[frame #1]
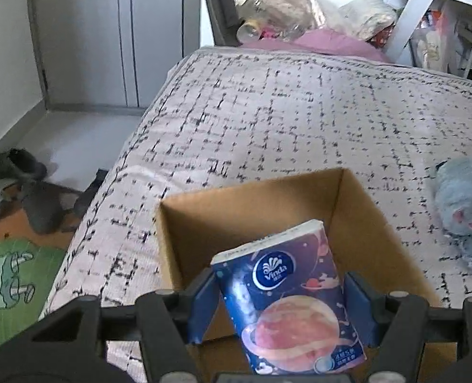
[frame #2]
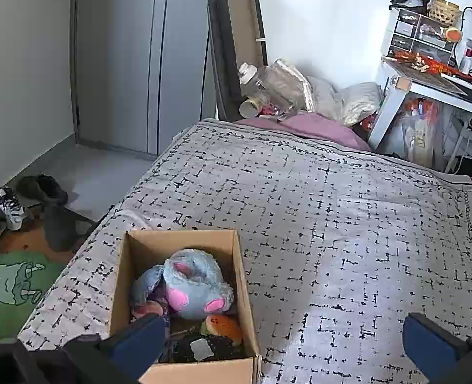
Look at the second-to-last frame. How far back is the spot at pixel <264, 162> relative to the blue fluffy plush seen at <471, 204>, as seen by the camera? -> 140 millimetres farther.
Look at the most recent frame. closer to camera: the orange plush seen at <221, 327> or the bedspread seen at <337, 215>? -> It looks like the orange plush is nearer.
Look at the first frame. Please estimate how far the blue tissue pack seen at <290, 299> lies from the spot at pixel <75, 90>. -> About 1601 millimetres apart.
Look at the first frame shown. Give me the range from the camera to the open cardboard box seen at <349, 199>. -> 277 millimetres or so.
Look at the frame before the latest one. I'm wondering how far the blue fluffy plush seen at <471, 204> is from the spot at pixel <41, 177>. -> That's roughly 1259 millimetres.
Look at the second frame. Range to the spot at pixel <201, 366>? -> The depth is 325 millimetres.
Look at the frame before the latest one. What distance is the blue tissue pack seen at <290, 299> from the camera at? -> Roughly 140 millimetres from the viewpoint.
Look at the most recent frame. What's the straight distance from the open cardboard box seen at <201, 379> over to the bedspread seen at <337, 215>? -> About 460 millimetres.
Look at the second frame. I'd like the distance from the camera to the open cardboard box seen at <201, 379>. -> Roughly 339 millimetres from the viewpoint.
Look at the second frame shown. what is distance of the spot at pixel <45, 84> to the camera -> The depth is 1504 millimetres.
